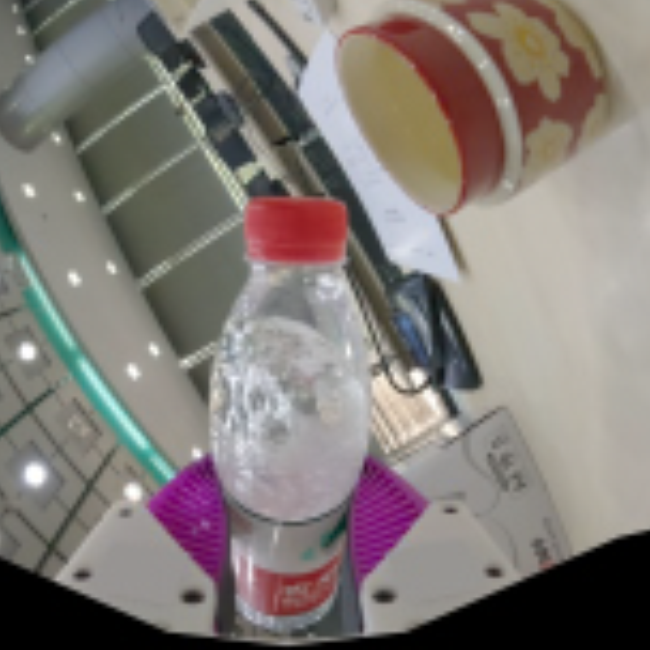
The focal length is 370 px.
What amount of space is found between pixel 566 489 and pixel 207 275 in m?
5.071

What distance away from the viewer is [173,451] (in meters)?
3.582

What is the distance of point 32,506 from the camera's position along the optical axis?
151.8 cm

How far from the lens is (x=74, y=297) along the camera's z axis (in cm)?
319.9

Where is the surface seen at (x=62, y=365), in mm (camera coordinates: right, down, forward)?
(-2185, 374, 2557)

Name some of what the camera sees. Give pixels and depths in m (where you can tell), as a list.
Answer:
- red-and-white cup [463,79]: 0.084 m
- pale table [622,301]
- water bottle [288,408]

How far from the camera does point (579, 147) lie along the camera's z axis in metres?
0.109

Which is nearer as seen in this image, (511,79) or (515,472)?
(511,79)

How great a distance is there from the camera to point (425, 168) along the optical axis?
0.400 feet

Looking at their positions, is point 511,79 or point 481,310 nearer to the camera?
point 511,79

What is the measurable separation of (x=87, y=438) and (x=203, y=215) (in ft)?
11.398

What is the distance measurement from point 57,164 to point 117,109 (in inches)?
59.48

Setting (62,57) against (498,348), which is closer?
(498,348)

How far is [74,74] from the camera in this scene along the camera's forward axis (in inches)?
103.38

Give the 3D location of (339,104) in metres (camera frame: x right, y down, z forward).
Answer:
(0.022, -0.251, 0.376)

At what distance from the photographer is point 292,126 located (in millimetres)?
1500

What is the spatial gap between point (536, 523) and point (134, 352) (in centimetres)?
429.3

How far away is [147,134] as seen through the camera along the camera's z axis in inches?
184.77
